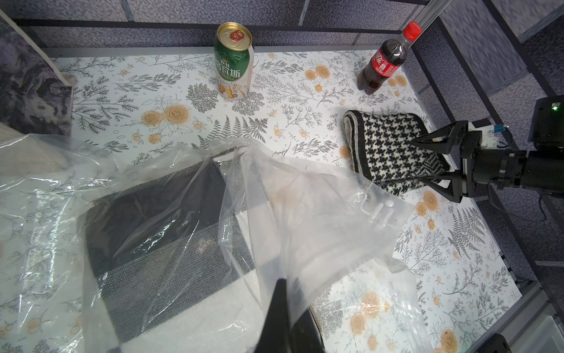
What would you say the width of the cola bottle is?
around 2.2 inches
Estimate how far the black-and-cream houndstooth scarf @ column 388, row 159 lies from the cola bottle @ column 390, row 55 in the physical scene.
around 8.4 inches
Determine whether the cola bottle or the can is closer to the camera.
the can
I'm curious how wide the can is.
around 2.4 inches
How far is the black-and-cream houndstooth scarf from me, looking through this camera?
around 16.5 inches
